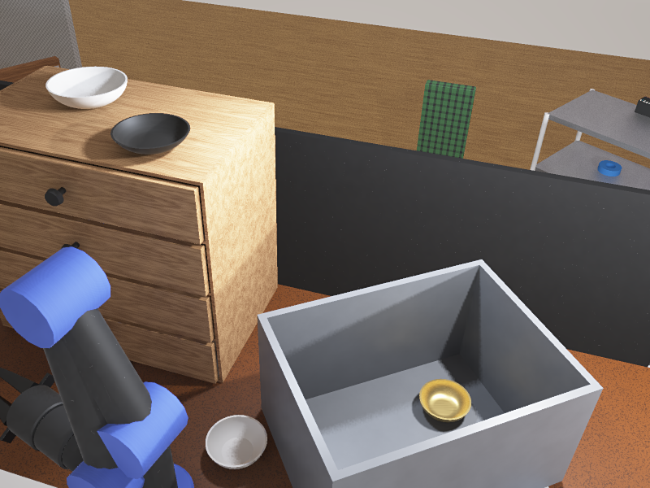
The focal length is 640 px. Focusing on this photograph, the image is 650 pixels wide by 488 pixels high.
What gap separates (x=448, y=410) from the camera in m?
1.10

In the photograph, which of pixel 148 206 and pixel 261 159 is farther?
pixel 261 159

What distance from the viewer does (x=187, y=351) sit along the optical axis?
110.1cm

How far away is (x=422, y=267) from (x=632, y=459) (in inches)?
26.82

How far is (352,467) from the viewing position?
761 millimetres

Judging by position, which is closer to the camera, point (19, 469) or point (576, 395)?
point (576, 395)

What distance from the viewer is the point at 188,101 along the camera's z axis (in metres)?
1.10

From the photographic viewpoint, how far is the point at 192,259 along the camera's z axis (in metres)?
0.97

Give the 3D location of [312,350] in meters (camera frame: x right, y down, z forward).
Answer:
(-0.021, 0.175, 1.044)

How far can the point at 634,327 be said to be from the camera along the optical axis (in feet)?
4.97

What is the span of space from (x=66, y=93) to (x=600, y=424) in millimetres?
1074

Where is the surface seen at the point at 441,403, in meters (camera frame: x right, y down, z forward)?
(0.203, 0.278, 1.109)

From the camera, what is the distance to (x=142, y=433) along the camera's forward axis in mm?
794

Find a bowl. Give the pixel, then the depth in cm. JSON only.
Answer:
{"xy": [444, 400], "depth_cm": 111.5}

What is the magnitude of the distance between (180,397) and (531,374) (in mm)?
590

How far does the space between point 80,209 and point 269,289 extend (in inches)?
17.30

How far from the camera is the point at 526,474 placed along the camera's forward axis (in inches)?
36.95
